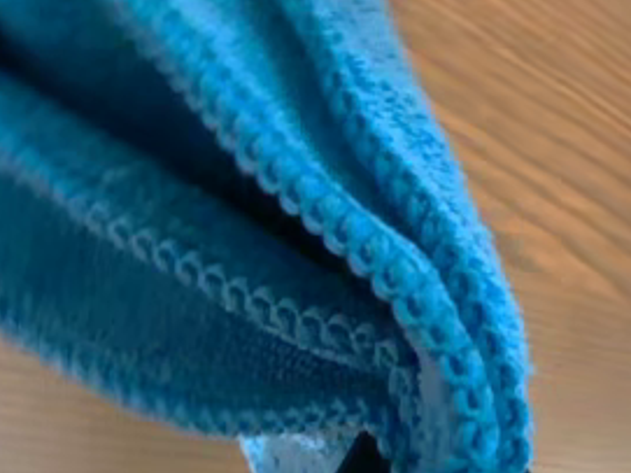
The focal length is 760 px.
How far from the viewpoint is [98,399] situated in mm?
261

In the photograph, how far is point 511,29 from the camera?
321 mm

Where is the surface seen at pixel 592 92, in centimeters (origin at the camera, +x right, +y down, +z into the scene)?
(13.5, -7.0, 35.1)

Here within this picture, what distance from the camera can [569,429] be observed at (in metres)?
0.376

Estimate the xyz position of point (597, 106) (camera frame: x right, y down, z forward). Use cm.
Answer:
(13.9, -6.4, 35.4)

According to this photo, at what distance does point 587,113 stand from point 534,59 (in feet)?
0.146

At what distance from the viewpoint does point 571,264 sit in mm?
360

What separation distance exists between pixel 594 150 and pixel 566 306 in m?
0.078

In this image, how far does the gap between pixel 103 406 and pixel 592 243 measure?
23.6 cm

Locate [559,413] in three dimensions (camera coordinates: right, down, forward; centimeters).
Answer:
(12.1, 8.8, 37.0)

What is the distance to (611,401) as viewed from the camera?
1.275 feet

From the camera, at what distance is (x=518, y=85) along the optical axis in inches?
12.88

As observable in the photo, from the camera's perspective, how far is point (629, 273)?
0.383 m

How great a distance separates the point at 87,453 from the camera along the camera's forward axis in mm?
262

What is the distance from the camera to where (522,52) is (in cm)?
32.6
